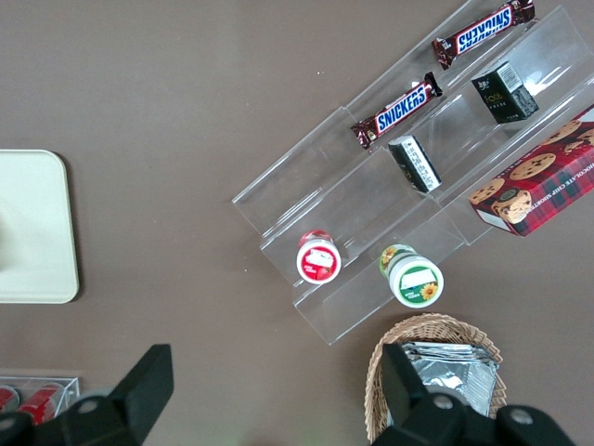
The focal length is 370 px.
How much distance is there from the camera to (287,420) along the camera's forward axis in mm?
672

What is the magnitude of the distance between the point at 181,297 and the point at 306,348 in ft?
0.77

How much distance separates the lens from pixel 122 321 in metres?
0.64

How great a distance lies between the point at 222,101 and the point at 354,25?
0.23m

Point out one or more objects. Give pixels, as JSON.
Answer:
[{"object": "tray", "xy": [32, 228]}]

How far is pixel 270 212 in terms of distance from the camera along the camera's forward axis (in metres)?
0.60

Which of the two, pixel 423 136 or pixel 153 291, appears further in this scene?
pixel 153 291

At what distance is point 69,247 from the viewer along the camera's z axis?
0.60m

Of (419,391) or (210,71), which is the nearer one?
(419,391)

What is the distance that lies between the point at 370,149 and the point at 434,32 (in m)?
0.19

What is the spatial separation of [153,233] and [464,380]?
1.799 ft

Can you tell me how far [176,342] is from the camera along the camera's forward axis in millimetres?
644

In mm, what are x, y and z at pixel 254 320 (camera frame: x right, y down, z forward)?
(-83, 173, 637)

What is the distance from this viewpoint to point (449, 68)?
54.3 cm

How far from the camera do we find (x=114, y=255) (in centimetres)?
61.3

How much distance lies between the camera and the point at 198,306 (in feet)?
2.07

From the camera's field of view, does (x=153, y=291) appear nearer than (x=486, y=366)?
No

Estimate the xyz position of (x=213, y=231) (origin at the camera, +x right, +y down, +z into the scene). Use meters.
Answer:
(-0.148, 0.019, 0.607)
